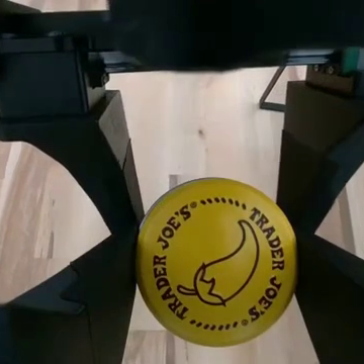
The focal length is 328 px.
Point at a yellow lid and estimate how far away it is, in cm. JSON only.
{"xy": [215, 262], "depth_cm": 9.2}
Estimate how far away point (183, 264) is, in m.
0.092
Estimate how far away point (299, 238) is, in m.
0.096
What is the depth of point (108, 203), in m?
0.109
